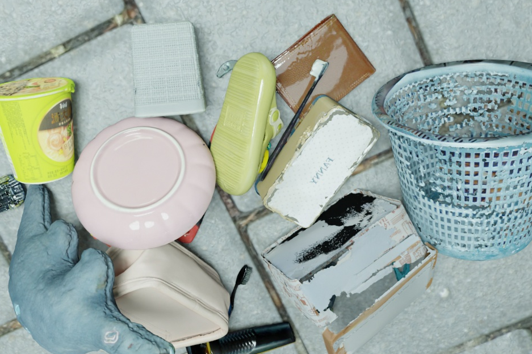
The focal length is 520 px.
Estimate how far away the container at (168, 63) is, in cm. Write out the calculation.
Edge pixels: (168, 23), (168, 116)
True size across the line of sight ~ 12.0 cm
Size in pixels = 116 - 23 = 93 px
Depth = focal length * true size / size in pixels = 520 * 12.0 / 93 = 67.1 cm
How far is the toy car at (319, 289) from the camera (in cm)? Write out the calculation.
Edge pixels: (322, 265), (322, 325)
True size across the line of sight ~ 9.0 cm
Size in pixels = 325 - 265 = 60 px
Depth = focal length * true size / size in pixels = 520 * 9.0 / 60 = 78.0 cm
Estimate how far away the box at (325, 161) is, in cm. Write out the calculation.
Edge pixels: (351, 111), (280, 216)
True size across the line of sight ~ 17.1 cm
Size in pixels = sqrt((351 - 280)**2 + (216 - 111)**2) = 127 px
Depth = focal length * true size / size in pixels = 520 * 17.1 / 127 = 70.0 cm
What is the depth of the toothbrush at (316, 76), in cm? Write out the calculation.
Edge pixels: (320, 59), (264, 178)
True size across the line of sight ~ 17.5 cm
Size in pixels = sqrt((320 - 264)**2 + (178 - 59)**2) = 132 px
Depth = focal length * true size / size in pixels = 520 * 17.5 / 132 = 68.9 cm
